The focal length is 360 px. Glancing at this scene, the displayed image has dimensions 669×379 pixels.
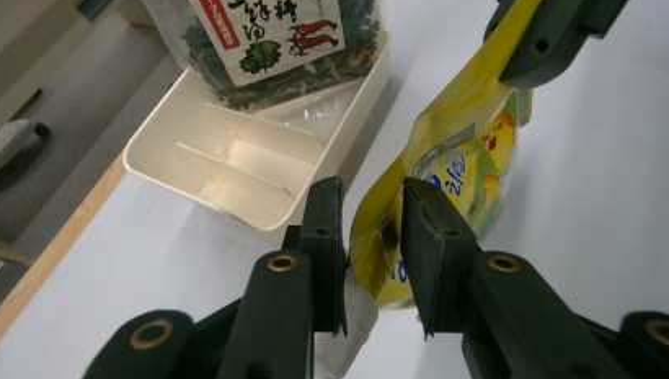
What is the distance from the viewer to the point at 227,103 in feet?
1.093

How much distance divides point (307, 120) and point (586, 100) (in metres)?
0.249

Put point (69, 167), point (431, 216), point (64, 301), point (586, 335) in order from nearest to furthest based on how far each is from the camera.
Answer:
point (586, 335) < point (431, 216) < point (64, 301) < point (69, 167)

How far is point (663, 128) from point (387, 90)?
0.731ft

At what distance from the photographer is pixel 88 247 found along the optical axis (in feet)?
1.200

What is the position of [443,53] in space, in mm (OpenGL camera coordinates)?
(111, 139, -359)

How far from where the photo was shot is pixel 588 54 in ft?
1.026

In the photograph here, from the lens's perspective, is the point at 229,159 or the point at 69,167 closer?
the point at 229,159

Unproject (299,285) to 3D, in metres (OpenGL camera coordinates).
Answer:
(-0.006, -0.017, -0.064)

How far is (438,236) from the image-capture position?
7.5 centimetres

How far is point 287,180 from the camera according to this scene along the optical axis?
33.4 centimetres

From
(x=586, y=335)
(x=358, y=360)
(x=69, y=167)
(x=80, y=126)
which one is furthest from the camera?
(x=80, y=126)

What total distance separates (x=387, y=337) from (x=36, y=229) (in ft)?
5.011

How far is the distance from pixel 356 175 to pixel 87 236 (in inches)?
11.55

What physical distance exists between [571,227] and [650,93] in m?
0.137

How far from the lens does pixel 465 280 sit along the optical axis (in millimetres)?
74

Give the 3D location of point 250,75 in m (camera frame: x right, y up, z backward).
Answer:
(-0.070, 0.095, -0.297)

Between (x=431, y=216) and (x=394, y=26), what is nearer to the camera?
(x=431, y=216)

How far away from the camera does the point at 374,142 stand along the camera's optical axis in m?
0.331

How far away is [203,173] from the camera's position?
0.342 metres

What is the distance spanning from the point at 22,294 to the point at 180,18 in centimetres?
35.8

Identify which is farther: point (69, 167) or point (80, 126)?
point (80, 126)

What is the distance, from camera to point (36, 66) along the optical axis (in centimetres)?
111.8
